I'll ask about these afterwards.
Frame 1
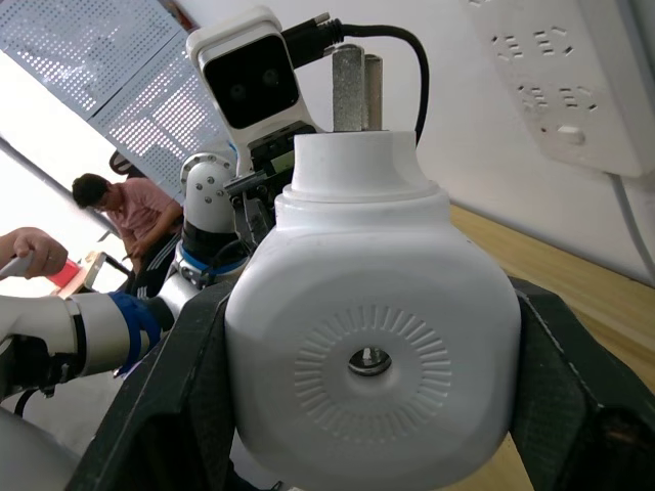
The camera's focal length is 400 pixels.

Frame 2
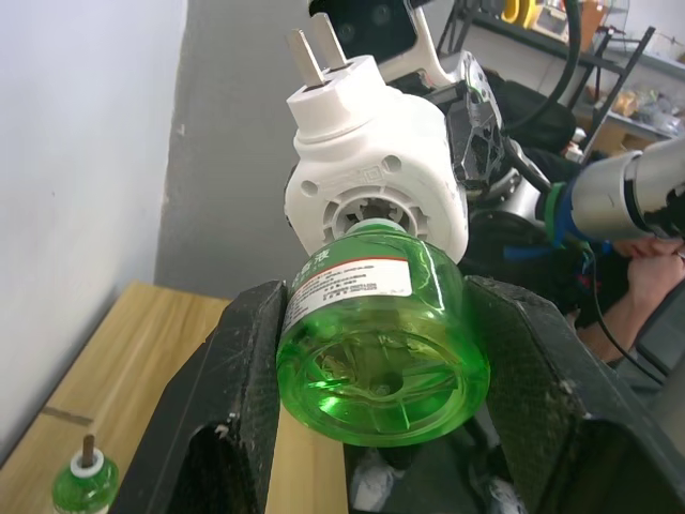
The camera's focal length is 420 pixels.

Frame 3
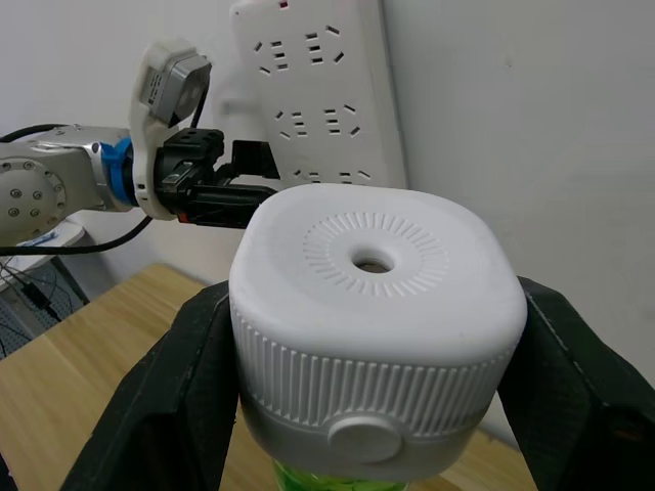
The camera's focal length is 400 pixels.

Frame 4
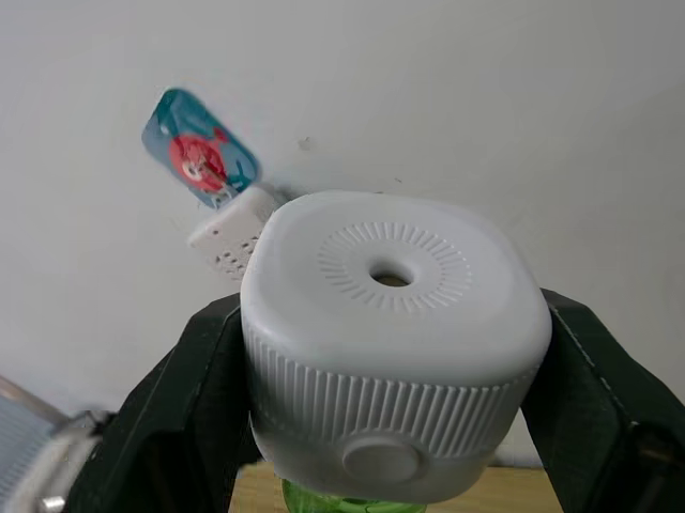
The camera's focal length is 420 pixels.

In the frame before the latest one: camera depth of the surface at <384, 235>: 4 in
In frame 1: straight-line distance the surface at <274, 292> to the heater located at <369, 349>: 1 in
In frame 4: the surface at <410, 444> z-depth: 3 in
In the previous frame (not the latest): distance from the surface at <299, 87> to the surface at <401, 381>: 8 in
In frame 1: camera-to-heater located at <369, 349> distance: 3 in
